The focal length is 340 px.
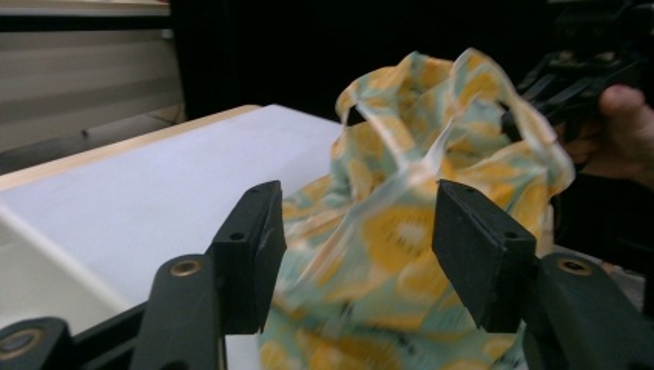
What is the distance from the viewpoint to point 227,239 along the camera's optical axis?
0.07 m

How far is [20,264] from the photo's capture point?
0.717 feet

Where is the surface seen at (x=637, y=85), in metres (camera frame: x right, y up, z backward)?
(0.236, 0.076, -0.253)

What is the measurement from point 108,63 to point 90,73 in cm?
9.2

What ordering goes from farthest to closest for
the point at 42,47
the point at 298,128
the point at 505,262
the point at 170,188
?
the point at 42,47
the point at 298,128
the point at 170,188
the point at 505,262

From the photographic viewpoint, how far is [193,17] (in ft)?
4.18

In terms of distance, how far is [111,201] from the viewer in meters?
0.36

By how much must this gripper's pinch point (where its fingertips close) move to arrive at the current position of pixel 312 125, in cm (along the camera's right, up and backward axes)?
(-3.6, 11.5, -49.3)

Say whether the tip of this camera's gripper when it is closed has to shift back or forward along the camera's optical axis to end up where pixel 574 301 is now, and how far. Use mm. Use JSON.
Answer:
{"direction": "back", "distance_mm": 61}

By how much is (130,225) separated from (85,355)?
0.31 metres

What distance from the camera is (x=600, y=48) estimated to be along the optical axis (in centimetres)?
26.3

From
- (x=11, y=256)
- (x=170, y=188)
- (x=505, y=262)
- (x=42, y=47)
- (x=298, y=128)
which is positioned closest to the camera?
(x=505, y=262)

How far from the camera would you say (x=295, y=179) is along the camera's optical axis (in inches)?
17.33

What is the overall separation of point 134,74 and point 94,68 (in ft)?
0.62

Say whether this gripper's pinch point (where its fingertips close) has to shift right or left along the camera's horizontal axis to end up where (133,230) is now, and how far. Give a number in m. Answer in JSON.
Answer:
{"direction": "left", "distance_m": 0.199}

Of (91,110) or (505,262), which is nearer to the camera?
(505,262)

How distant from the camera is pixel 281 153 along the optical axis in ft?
1.64

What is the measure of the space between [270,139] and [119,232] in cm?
27.0

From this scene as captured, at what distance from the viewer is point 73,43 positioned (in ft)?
4.27

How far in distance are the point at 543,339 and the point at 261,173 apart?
0.41 metres

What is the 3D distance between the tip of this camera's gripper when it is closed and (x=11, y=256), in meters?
0.24

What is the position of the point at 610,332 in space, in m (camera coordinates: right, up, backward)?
(0.040, -0.021, -0.047)

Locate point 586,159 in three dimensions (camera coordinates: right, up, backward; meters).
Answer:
(0.251, 0.025, -0.321)

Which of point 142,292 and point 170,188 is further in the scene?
point 170,188

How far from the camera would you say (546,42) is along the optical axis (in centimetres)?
101.3

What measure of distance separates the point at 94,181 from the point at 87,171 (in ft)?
0.08

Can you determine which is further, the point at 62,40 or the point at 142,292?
the point at 62,40
